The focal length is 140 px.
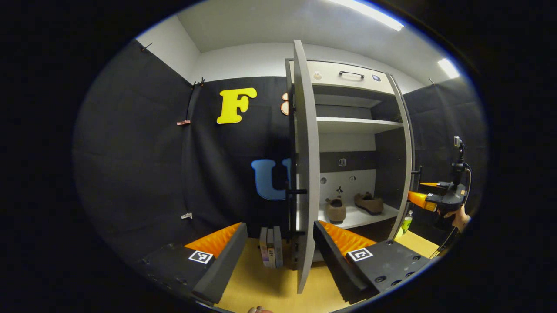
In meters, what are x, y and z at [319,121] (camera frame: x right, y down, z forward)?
(0.151, -0.152, 0.472)

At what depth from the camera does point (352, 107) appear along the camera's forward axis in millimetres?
709

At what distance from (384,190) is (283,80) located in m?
1.188

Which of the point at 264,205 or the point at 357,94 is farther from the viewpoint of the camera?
the point at 264,205

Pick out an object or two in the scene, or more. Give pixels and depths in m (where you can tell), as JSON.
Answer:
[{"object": "low white shelf", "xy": [360, 217], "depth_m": 0.488}, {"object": "shoe cabinet", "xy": [357, 126], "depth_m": 0.515}, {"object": "small bottle", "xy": [406, 222]}, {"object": "wooden floor", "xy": [260, 282]}]

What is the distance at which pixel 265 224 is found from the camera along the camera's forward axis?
97.2 centimetres

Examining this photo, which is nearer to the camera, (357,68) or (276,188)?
(357,68)

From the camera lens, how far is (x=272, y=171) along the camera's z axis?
98.8cm

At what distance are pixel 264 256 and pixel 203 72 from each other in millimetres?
1732

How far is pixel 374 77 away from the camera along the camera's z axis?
0.426 m

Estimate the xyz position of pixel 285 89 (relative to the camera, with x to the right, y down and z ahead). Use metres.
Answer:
(0.063, -0.641, 1.013)

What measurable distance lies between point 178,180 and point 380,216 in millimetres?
1159

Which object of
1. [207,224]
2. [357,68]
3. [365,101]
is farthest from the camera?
[207,224]

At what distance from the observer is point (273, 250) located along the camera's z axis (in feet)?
1.780

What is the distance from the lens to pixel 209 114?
92.5 cm

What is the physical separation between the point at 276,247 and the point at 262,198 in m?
0.474

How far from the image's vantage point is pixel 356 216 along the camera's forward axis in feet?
1.648

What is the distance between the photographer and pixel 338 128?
1.866ft
